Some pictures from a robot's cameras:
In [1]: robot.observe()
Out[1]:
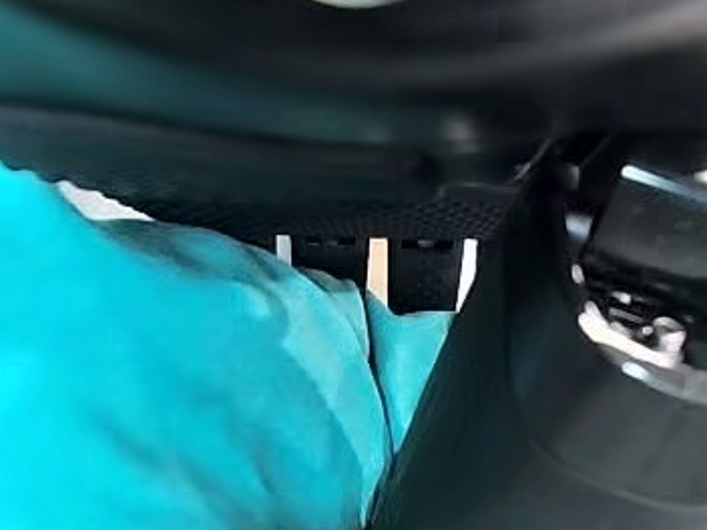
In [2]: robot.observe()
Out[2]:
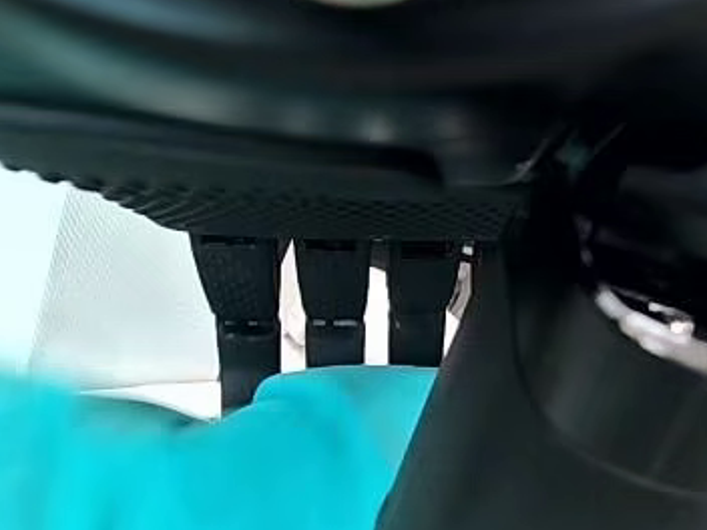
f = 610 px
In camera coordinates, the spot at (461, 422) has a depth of 2.8 inches.
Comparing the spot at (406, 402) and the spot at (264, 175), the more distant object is the spot at (406, 402).
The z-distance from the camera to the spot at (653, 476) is 2.3 inches.
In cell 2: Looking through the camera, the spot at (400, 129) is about 2.5 inches away.
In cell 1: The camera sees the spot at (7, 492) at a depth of 3.1 inches.
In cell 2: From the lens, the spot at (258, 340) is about 5.4 inches away.
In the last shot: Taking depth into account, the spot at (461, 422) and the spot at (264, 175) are 1.5 inches apart.
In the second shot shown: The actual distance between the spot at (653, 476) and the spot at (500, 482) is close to 0.7 inches.
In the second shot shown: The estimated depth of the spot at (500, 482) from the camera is 2.7 inches.
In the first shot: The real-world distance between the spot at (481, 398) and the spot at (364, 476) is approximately 1.1 inches.
